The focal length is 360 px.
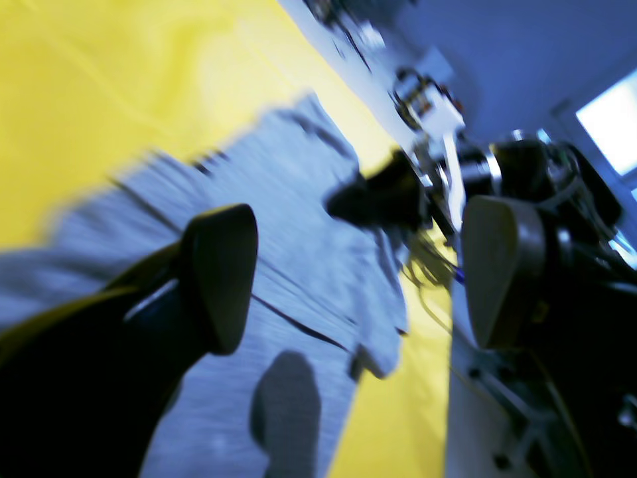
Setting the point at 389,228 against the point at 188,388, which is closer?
the point at 188,388

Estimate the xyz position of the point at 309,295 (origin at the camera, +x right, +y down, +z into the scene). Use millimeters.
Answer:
(-6, 41, 264)

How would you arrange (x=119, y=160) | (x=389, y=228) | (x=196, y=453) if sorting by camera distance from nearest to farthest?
(x=196, y=453) → (x=119, y=160) → (x=389, y=228)

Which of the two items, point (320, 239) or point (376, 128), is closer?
point (320, 239)

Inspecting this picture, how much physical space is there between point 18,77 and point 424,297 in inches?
14.33

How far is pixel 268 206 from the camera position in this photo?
29.0 cm

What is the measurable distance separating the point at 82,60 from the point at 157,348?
26.2cm

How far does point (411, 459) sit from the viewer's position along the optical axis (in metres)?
0.255

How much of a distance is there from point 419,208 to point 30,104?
29.0 centimetres

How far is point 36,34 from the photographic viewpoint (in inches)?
9.73

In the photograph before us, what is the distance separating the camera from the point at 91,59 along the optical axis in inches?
10.53

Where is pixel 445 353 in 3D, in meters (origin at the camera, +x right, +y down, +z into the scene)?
(0.132, 0.119, 0.359)

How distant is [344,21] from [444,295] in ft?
2.516

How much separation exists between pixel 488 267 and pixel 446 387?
291mm

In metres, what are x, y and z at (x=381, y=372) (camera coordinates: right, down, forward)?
(0.049, 0.103, 0.273)

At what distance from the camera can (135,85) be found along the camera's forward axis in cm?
28.2

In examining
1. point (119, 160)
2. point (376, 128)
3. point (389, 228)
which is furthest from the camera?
point (376, 128)

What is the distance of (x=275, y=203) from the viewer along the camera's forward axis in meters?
0.299

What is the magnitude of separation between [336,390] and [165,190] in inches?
6.52

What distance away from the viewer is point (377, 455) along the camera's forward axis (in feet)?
0.780

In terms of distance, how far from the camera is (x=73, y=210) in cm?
19.6

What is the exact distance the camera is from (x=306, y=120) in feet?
1.328
